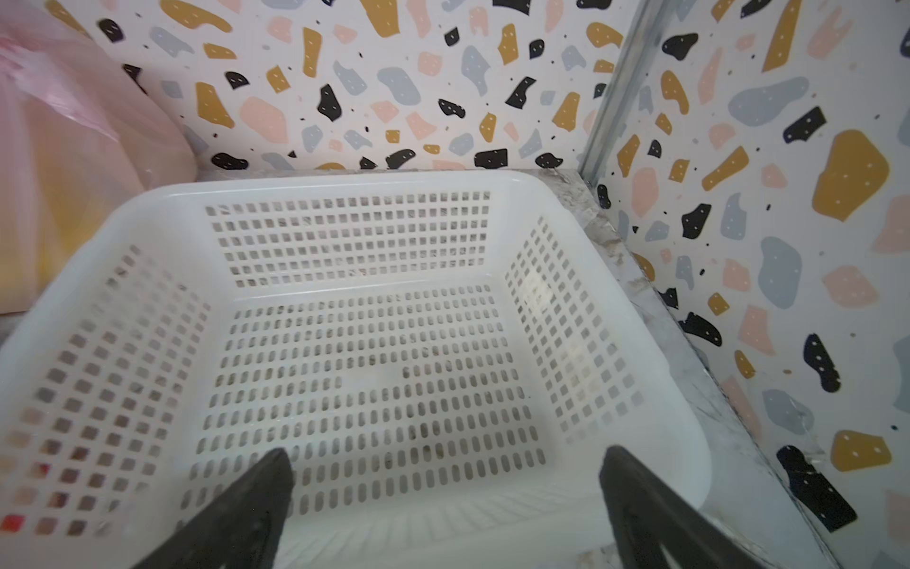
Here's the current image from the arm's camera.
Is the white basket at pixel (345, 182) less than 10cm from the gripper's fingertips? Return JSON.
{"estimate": false}
